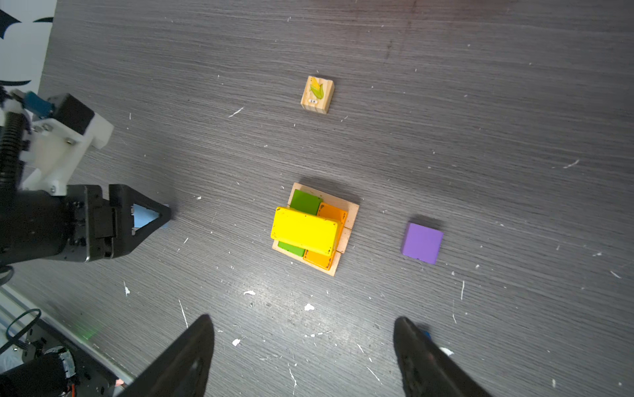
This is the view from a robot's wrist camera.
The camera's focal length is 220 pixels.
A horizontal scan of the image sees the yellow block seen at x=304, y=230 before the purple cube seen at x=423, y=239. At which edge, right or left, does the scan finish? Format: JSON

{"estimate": "right"}

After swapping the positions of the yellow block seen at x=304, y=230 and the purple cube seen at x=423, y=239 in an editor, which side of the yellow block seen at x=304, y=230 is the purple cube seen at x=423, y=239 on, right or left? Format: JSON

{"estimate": "left"}

